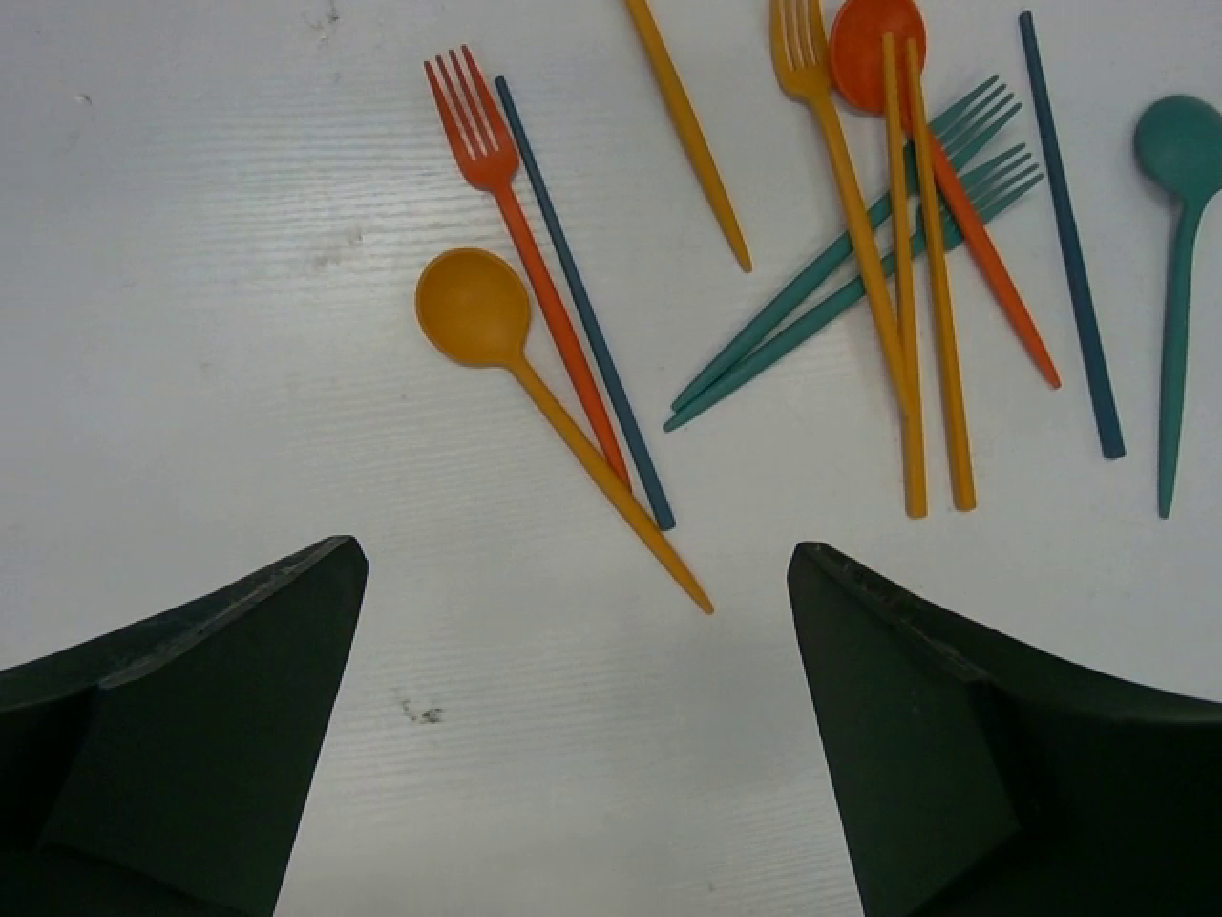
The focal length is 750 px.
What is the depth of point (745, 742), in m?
0.316
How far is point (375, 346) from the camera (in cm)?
28.9
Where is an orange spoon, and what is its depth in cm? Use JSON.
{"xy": [846, 42], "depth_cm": 28.0}
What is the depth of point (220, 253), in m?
0.281
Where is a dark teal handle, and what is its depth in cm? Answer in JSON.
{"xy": [1190, 220], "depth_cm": 30.3}
